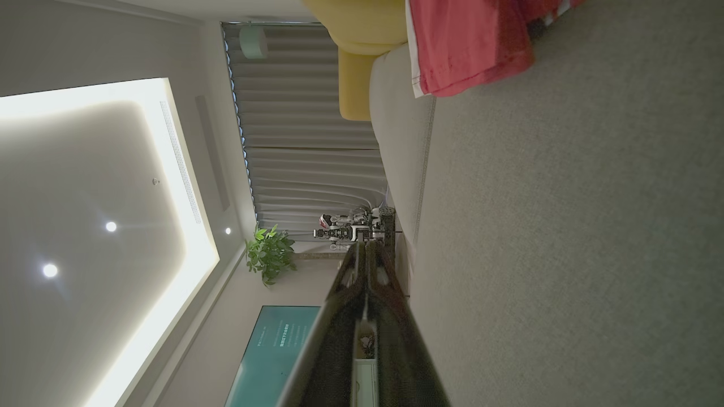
In this picture, how far from the camera is point <485, 372>?
Roughly 10.3 inches.
Of point <249, 124> and point <519, 389>, which is a longer way from the camera?
Point <249, 124>.
Point <294, 83> to point <519, 389>, how far?
Roughly 161.3 inches.
Compare the depth of point <366, 98> and point <294, 83>; which is closer to the camera?
Point <366, 98>.
Seen from the camera, which is farther off, point <637, 356> or point <470, 330>?
Point <470, 330>.
Point <249, 124> is how far from point <637, 356>?
Roughly 172.8 inches.
